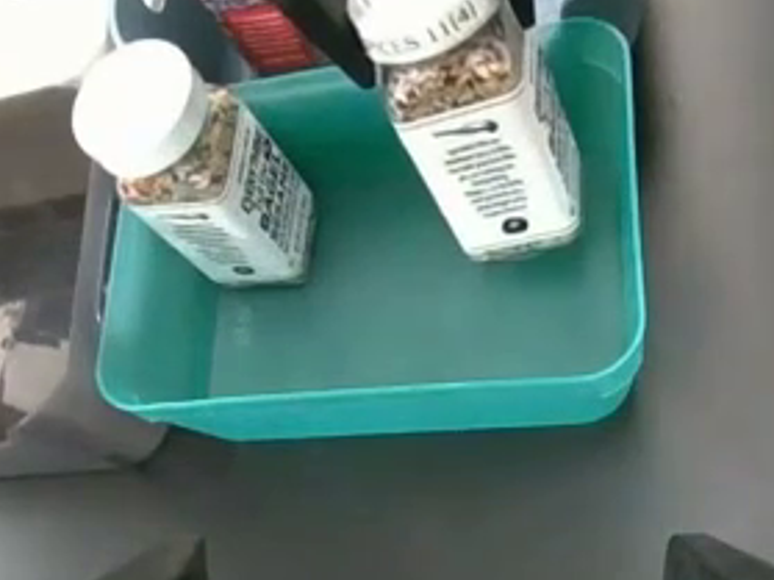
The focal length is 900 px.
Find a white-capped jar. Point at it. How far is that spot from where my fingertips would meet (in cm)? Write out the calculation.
Where the fingertips would meet: at (440, 570), depth ≈ 11.0 cm
White-capped jar: at (212, 184), depth ≈ 30.5 cm
Ahead = object depth − fingertip depth = 30.5 − 11.0 = 19.5 cm
Right of the fingertips ≈ -5.9 cm
Down from the fingertips ≈ -9.7 cm
Straight-line distance = √(ahead² + right² + down²) = √(19.5² + (-5.9)² + (-9.7)²) = 22.6 cm
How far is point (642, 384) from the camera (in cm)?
32.0
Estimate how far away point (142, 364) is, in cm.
33.8
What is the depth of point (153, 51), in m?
0.293
